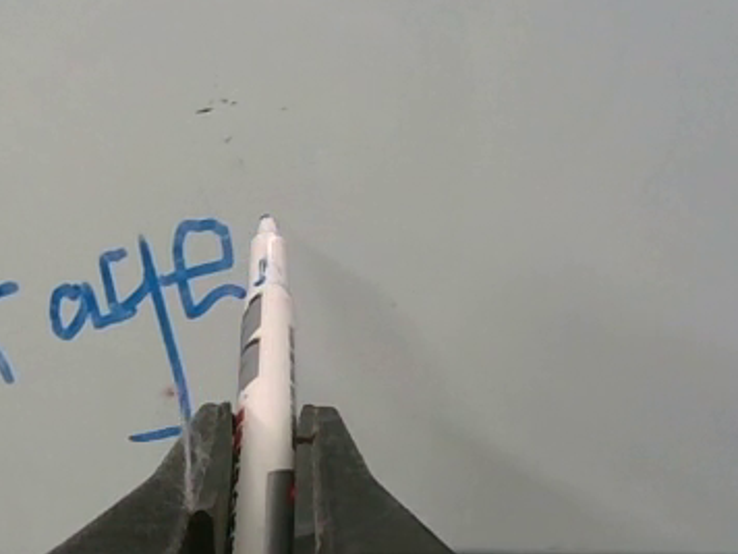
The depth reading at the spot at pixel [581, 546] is 26.1 centimetres.
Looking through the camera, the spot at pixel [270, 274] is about 17.6 centimetres away.
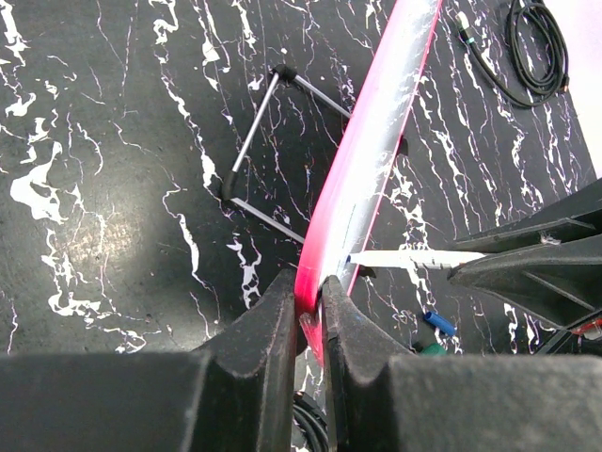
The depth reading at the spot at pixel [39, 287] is 27.5 centimetres.
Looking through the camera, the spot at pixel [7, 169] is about 27.6 centimetres away.
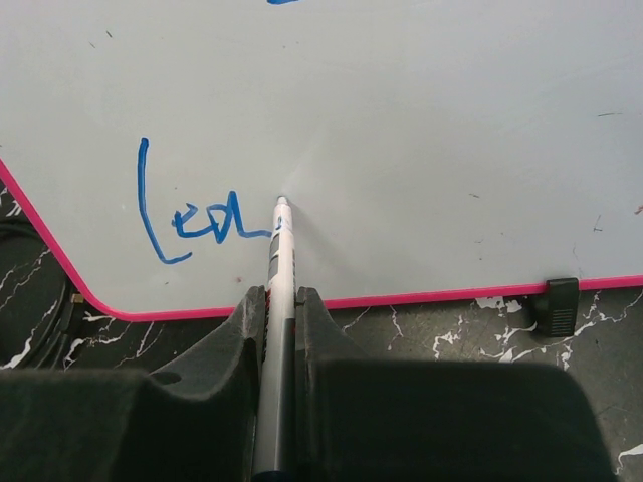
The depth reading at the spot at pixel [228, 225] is 20.7 centimetres.
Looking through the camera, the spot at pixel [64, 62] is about 16.7 centimetres away.
